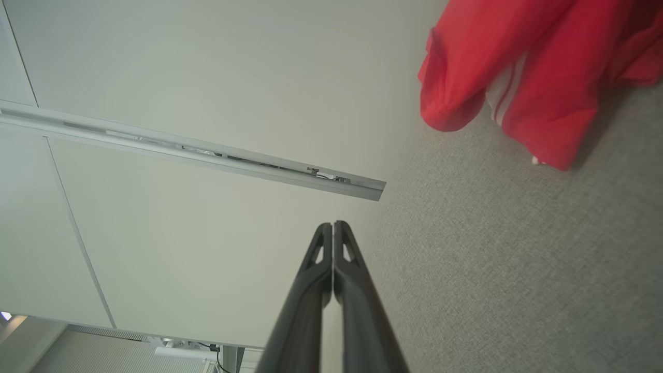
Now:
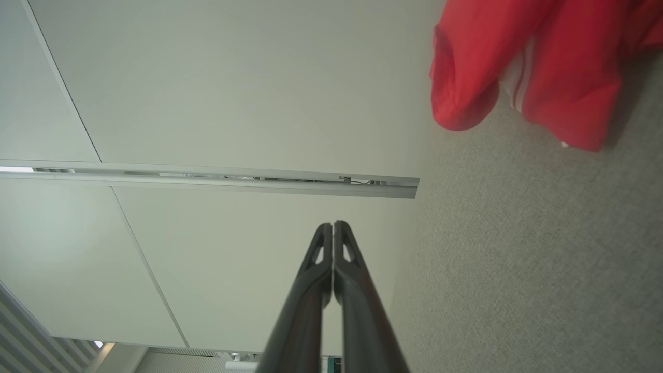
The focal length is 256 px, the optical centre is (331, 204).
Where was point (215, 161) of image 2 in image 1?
[174, 129]
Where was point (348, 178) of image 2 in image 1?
[315, 170]
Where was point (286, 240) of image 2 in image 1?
[242, 225]
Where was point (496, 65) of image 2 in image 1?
[490, 72]
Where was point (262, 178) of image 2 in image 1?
[224, 155]
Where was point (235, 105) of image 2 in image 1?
[207, 73]
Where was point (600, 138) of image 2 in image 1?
[569, 158]
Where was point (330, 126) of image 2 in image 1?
[305, 115]
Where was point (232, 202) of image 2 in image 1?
[187, 176]
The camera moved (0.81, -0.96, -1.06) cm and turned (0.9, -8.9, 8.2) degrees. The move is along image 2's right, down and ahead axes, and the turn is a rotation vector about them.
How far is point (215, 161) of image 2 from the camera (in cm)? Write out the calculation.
In image 1: (174, 129)
Lens distortion: small
With the camera's turn undone = (174, 129) rotated by (-0.9, 8.9, -8.2) degrees = (217, 158)
Disparity in y = 158 - 161 = -3 px, too small to triangulate
Depth by eye ≈ 78.7 cm
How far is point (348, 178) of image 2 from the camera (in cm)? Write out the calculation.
In image 1: (315, 170)
Lens distortion: small
With the camera's turn undone = (315, 170) rotated by (-0.9, 8.9, -8.2) degrees = (350, 174)
Disparity in y = 174 - 178 = -4 px, too small to triangulate
Depth by eye ≈ 80.2 cm
